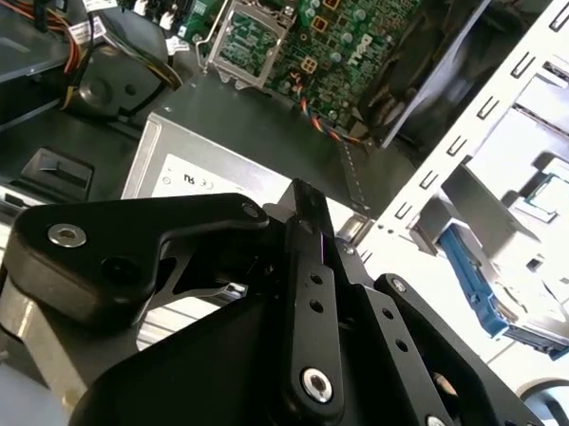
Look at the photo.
- What's the distance between the surface at (369,257) and the surface at (258,173)? In cm, please.
- As the crow flies, the surface at (369,257) to the surface at (258,173) is 8.4 centimeters.
- Checking: how far is the surface at (207,111) from my camera right now? In cm, please.
- The surface at (207,111) is at a depth of 23.9 centimeters.
- Guess how far the surface at (499,175) is from the lens. In cm, please.
- From the viewpoint of this photo, the surface at (499,175) is 37.7 centimeters away.
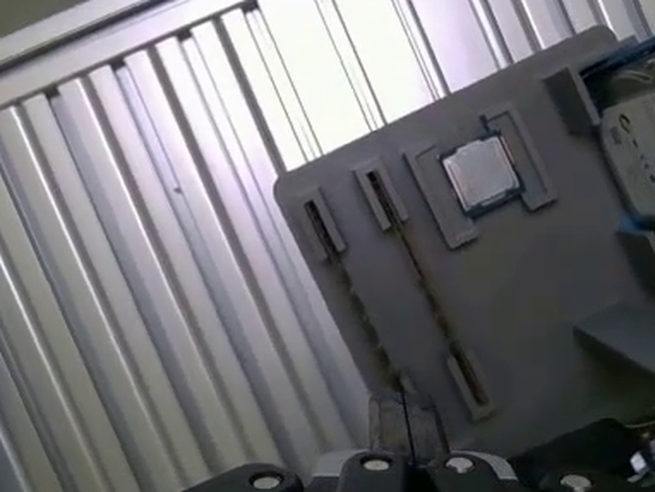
- What's the distance between the surface at (136,412) and the surface at (539,376)? In cm, please.
- As the crow flies, the surface at (136,412) to the surface at (539,376) is 22.3 centimeters.
- Checking: how far is the surface at (276,132) from my camera right now? In cm, please.
- The surface at (276,132) is at a depth of 37.1 centimeters.
- Guess how far the surface at (539,376) is from the lens. In cm, please.
- From the viewpoint of this photo, the surface at (539,376) is 37.0 centimeters away.
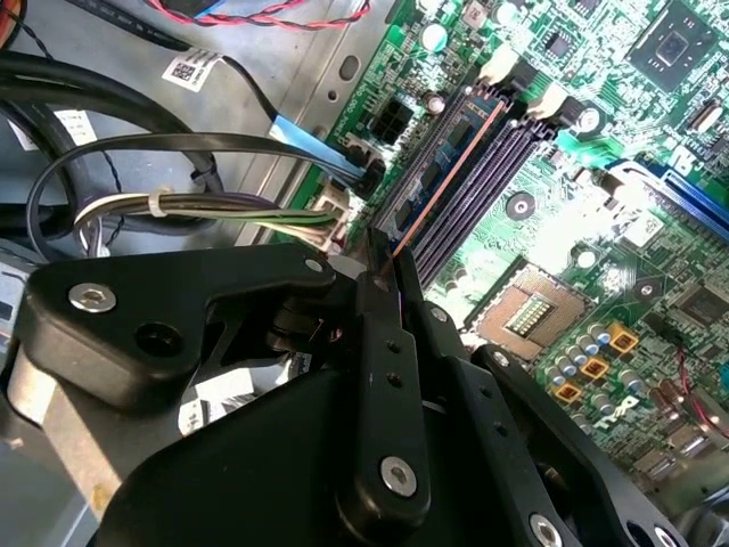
- What's the distance between the surface at (604,348) and the surface at (46,397)? In cm, please.
- As the crow flies, the surface at (604,348) to the surface at (46,397) is 22.2 centimeters.
- Checking: how far is the surface at (604,348) from my camera right now? In cm, please.
- The surface at (604,348) is at a depth of 21.6 centimeters.
- Guess how far the surface at (582,43) is from the lens. In cm, please.
- From the viewpoint of this photo, the surface at (582,43) is 15.4 centimeters away.
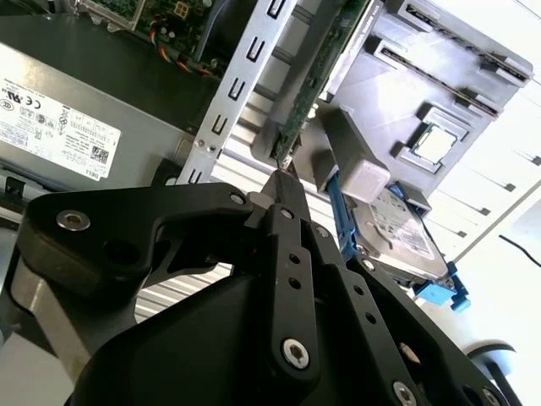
- What's the distance between the surface at (472,147) and the surface at (39,308)? In cm, please.
- As the crow flies, the surface at (472,147) to the surface at (39,308) is 41.7 centimeters.
- Checking: how far is the surface at (27,70) from my camera right now? In cm, please.
- The surface at (27,70) is at a depth of 18.7 centimeters.
- Guess how far the surface at (128,233) is from the lens. In cm, please.
- From the viewpoint of this photo, the surface at (128,233) is 7.5 centimeters away.
